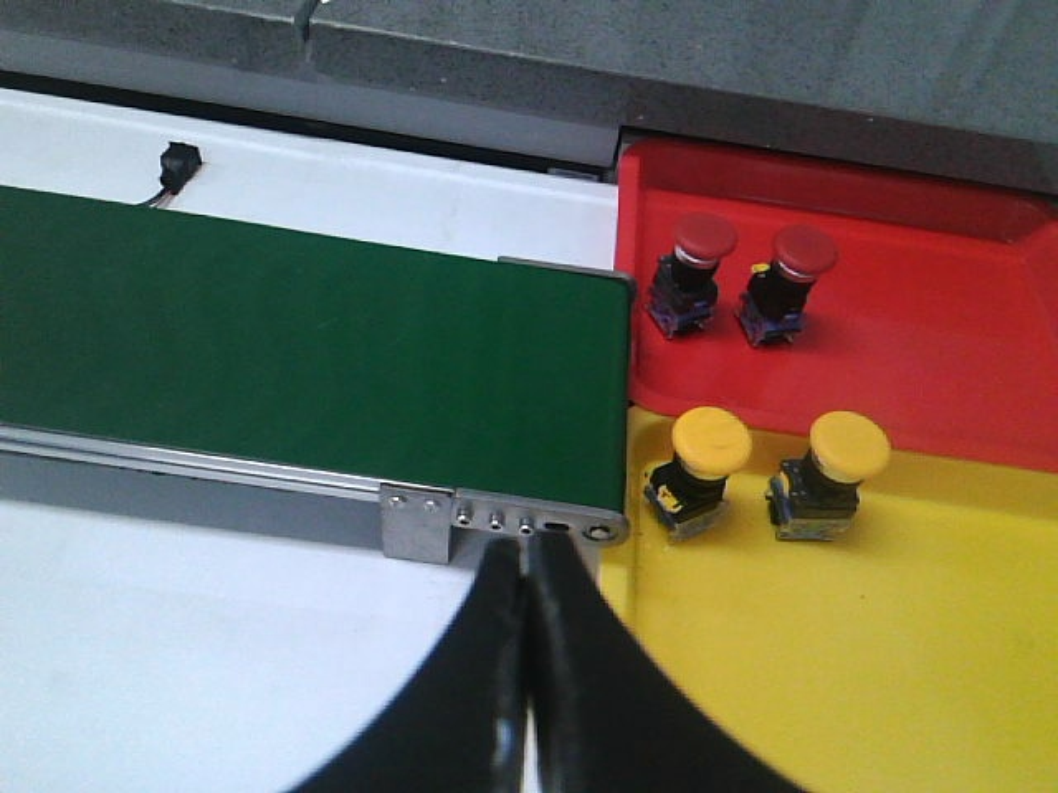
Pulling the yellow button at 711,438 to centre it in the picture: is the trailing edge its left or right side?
right
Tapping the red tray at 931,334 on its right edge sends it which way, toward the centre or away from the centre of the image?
toward the centre
